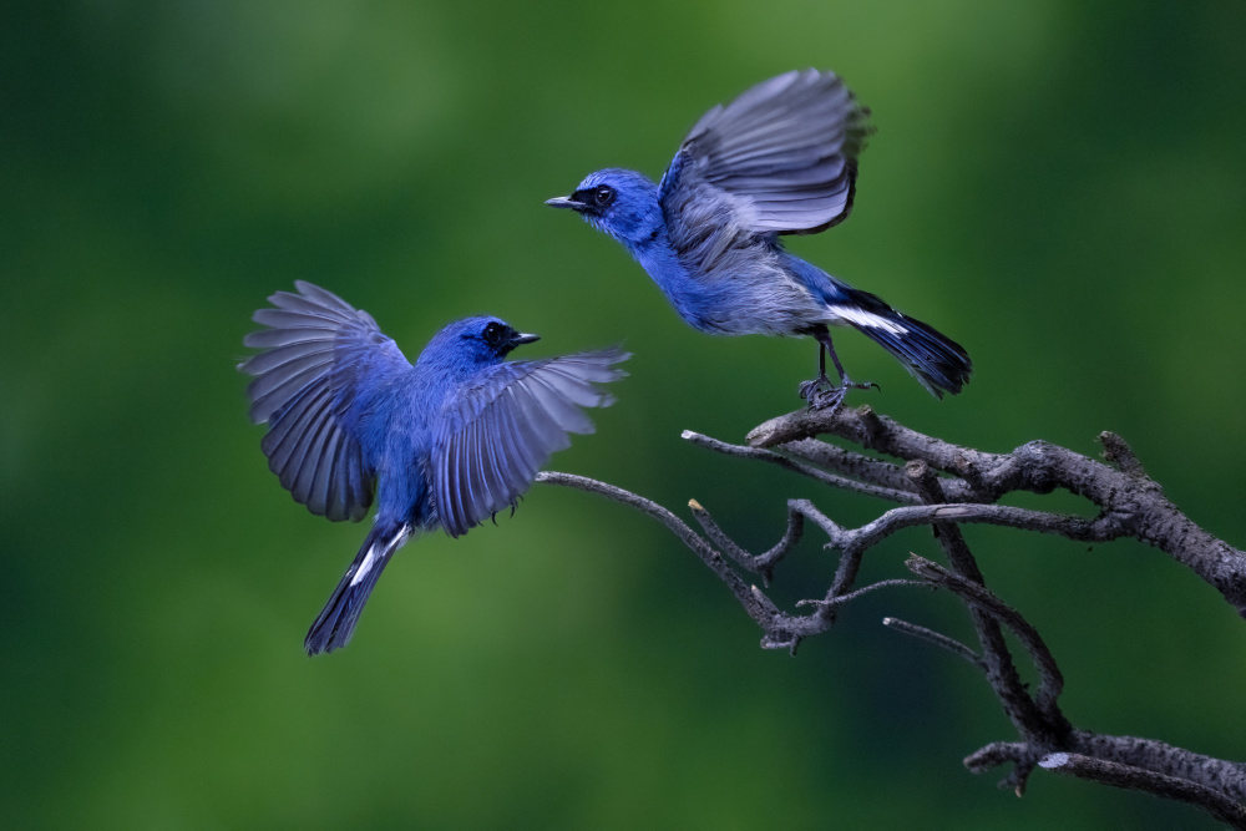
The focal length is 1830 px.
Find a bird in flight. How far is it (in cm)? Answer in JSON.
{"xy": [406, 426], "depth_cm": 58.9}
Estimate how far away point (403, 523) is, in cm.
59.1
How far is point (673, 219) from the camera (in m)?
0.562
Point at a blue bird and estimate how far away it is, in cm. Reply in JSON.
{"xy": [748, 219], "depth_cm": 54.5}
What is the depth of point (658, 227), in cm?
56.6
